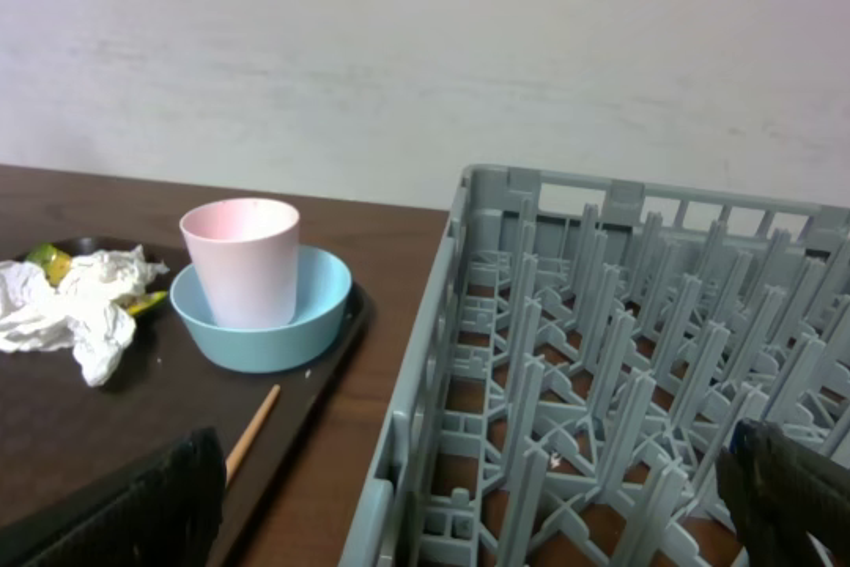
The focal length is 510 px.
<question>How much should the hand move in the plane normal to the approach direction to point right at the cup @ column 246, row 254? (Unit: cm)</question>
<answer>Left 13.6 centimetres, down 4.4 centimetres.</answer>
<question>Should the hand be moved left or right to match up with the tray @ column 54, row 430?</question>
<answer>Left.</answer>
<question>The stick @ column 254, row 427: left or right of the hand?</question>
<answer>Left.</answer>
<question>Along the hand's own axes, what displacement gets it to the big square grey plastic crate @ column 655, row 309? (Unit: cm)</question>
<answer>Right 15.6 centimetres, down 12.5 centimetres, forward 30.3 centimetres.</answer>
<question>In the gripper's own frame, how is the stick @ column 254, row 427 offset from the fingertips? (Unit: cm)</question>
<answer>Left 12.3 centimetres, down 12.8 centimetres, forward 16.0 centimetres.</answer>
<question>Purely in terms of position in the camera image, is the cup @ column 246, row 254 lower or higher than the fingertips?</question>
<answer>Higher.</answer>
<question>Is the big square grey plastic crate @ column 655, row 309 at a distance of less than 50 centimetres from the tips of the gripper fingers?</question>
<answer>Yes.</answer>
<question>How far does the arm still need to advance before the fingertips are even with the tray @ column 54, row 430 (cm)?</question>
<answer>15.1 centimetres.</answer>
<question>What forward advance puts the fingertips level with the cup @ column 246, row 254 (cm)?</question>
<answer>22.0 centimetres.</answer>
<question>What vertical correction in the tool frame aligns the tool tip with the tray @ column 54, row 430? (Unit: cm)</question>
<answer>Down 12.4 centimetres.</answer>
